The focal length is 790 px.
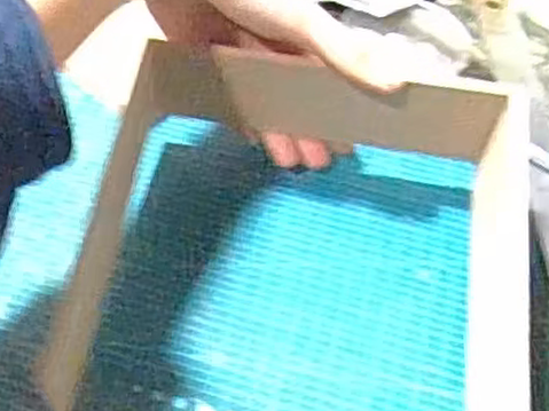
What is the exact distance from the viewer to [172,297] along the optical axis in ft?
1.285

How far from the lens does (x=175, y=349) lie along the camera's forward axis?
37.4 centimetres

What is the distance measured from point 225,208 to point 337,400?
120 mm

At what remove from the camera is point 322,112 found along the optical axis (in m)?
0.432

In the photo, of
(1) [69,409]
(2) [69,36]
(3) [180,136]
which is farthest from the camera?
(3) [180,136]

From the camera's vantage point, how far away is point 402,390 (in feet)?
1.237

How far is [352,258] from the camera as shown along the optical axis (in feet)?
1.379

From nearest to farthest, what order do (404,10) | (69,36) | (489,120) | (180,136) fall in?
(69,36)
(489,120)
(180,136)
(404,10)

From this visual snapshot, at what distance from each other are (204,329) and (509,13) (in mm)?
319

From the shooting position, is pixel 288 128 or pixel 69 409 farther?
pixel 288 128

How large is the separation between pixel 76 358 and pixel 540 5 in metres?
0.382

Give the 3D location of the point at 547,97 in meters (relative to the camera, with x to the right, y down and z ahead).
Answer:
(0.157, -0.063, 0.498)

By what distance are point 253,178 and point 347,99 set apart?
6.7 centimetres

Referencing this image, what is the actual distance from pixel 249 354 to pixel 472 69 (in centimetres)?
24.8

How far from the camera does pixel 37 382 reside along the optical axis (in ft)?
1.146

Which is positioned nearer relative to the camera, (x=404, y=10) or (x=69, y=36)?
(x=69, y=36)

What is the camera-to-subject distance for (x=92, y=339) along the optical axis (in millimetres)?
366

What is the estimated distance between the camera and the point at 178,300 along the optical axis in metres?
0.391

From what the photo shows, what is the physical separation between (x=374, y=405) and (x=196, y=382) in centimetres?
8.1

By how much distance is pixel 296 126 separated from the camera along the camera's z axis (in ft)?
1.435

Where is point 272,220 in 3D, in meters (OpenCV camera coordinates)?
(-0.002, 0.008, 0.431)

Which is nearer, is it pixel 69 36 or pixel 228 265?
pixel 69 36

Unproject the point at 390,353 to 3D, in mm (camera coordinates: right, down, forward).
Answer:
(53, 70, 388)
